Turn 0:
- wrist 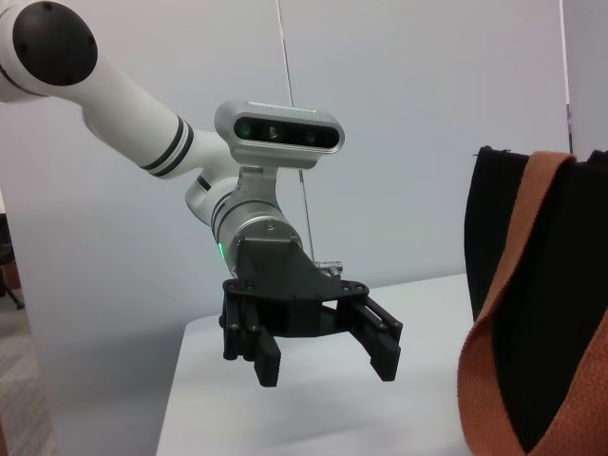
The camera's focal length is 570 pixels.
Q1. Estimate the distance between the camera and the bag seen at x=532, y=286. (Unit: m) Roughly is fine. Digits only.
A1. 0.32

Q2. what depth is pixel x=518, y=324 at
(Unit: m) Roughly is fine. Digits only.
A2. 0.33

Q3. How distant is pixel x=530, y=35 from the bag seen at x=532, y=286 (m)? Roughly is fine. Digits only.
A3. 0.61

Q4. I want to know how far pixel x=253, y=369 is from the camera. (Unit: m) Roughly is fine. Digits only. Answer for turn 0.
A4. 0.61

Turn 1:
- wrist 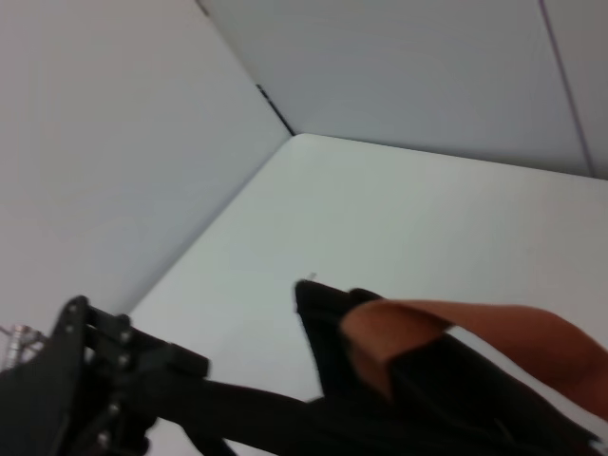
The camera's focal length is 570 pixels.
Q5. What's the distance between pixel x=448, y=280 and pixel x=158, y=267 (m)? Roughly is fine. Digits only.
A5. 0.38

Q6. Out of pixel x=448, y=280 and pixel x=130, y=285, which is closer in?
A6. pixel x=448, y=280

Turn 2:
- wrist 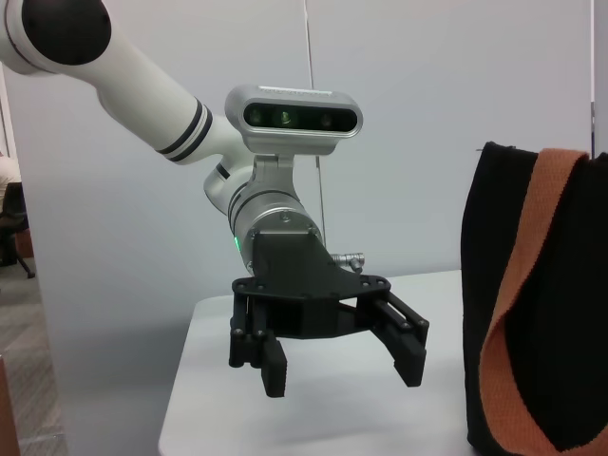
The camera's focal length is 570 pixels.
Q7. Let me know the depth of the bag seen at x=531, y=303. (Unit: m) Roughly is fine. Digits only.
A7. 0.32

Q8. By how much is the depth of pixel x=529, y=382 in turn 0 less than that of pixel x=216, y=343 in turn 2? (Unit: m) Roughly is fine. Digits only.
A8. 0.32

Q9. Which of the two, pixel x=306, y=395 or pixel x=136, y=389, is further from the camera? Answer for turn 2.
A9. pixel x=136, y=389

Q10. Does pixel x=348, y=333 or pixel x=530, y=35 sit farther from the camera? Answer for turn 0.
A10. pixel x=530, y=35

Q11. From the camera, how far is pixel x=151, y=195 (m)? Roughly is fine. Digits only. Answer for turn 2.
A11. 0.78

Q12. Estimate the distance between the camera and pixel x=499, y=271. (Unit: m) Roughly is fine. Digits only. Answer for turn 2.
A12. 0.34

